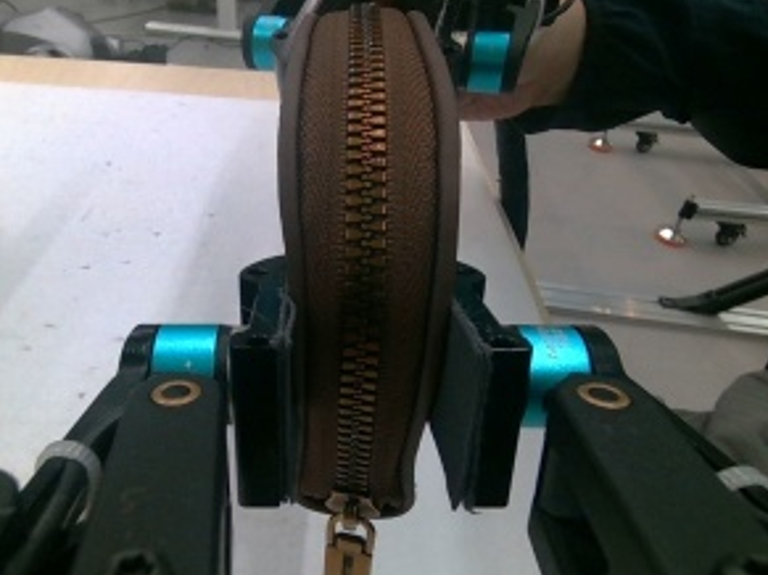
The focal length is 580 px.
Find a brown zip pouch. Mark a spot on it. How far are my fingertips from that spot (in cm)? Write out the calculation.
Where the fingertips would meet: at (355, 335), depth ≈ 11.4 cm
Brown zip pouch: at (370, 146), depth ≈ 8.5 cm
Ahead = object depth - fingertip depth = 8.5 - 11.4 = -2.9 cm
Right of the fingertips ≈ 0.0 cm
Down from the fingertips ≈ -3.0 cm
Straight-line distance = sqrt(ahead^2 + right^2 + down^2) = sqrt((-2.9)^2 + 0.0^2 + (-3.0)^2) = 4.2 cm
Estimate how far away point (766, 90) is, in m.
0.295
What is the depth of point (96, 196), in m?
0.331
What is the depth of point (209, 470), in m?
0.061
